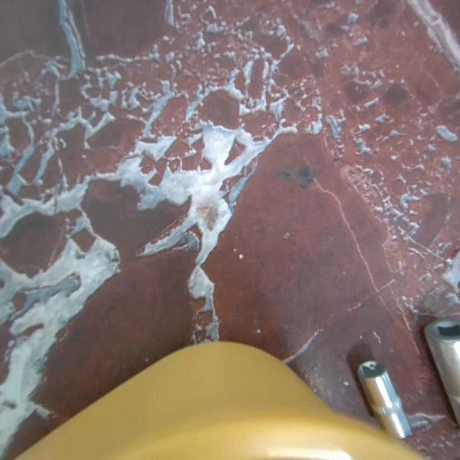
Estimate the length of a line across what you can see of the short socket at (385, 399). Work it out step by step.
Physical size ≈ 1.1 cm
Edges: (370, 406), (397, 394)
Apparent size = √((397 − 370)² + (406 − 394)²) = 30 px
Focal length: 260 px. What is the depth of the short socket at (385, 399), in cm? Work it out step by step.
Depth = focal length × physical size / apparent size = 260 × 1.1 / 30 = 9.5 cm
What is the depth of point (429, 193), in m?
0.113
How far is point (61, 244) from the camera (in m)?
0.099
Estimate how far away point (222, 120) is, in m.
0.106
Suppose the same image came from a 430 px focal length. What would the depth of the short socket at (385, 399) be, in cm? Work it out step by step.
Depth = focal length × physical size / apparent size = 430 × 1.1 / 30 = 15.8 cm
